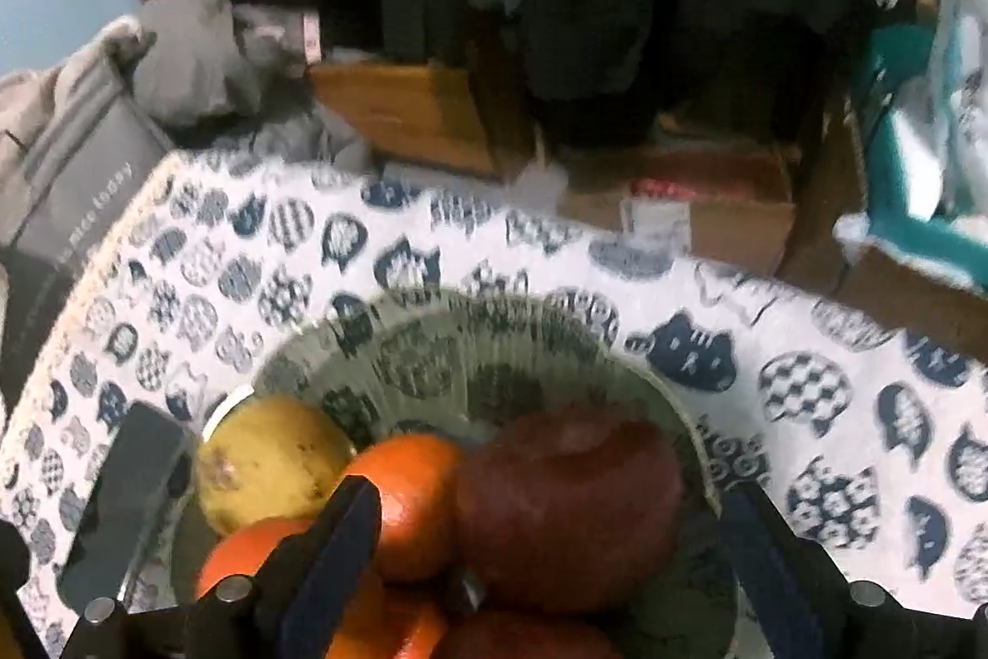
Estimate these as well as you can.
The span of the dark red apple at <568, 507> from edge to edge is 6.8 centimetres.
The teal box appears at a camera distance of 32.5 centimetres.
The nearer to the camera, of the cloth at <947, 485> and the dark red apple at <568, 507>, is the dark red apple.
